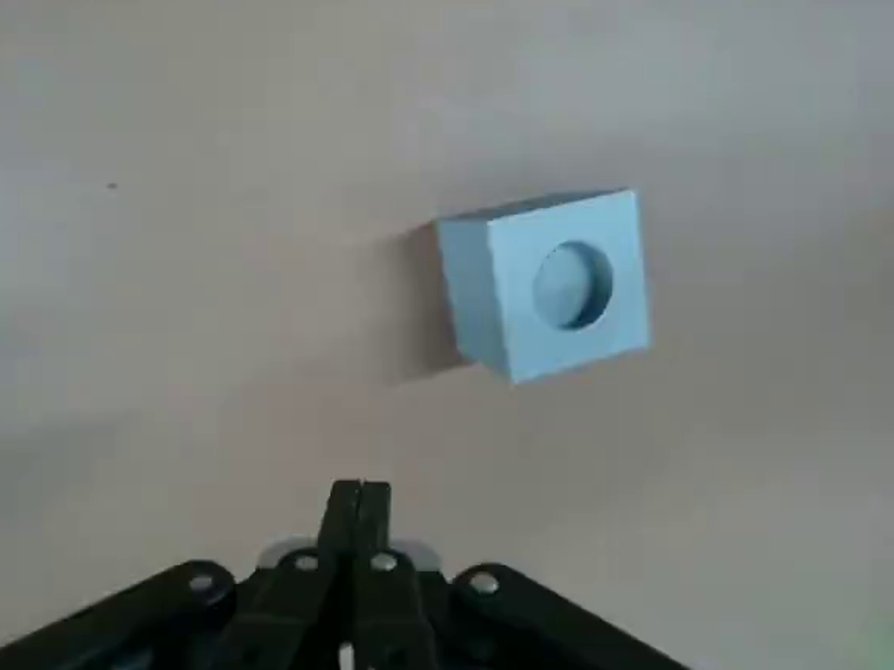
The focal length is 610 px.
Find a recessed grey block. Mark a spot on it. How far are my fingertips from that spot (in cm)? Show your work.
Where the fingertips would meet: pixel (363, 514), depth ~ 15.6 cm
Recessed grey block: pixel (544, 273), depth ~ 33.8 cm
Ahead = object depth - fingertip depth = 33.8 - 15.6 = 18.2 cm
Right of the fingertips ~ 9.1 cm
Down from the fingertips ~ -7.5 cm
Distance = sqrt(ahead**2 + right**2 + down**2) = sqrt(18.2**2 + 9.1**2 + (-7.5)**2) = 21.7 cm
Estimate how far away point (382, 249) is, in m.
0.377
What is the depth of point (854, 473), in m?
0.510
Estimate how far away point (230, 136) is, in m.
0.343
